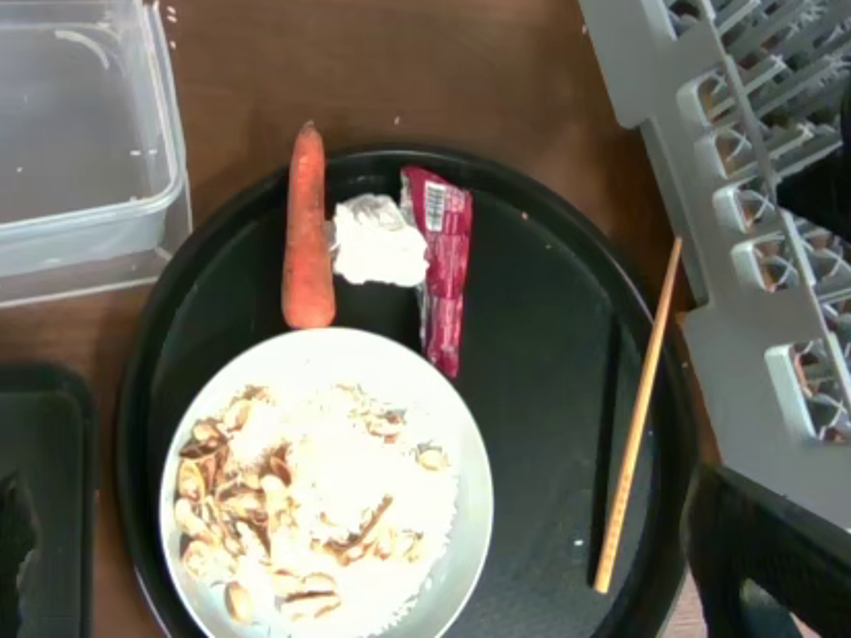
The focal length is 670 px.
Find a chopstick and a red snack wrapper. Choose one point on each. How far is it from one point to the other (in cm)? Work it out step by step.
Chopstick: pixel (674, 265), depth: about 48.2 cm
Red snack wrapper: pixel (434, 203), depth: about 44.7 cm
Offset in the image plane: about 18.1 cm
Depth offset = 48.2 - 44.7 = 3.5 cm
Straight-line distance = sqrt(offset in the image plane^2 + depth offset^2) = sqrt(18.1^2 + 3.5^2) = 18.4 cm
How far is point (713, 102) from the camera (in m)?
0.456
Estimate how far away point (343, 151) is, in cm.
43.4
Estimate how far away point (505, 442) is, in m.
0.423
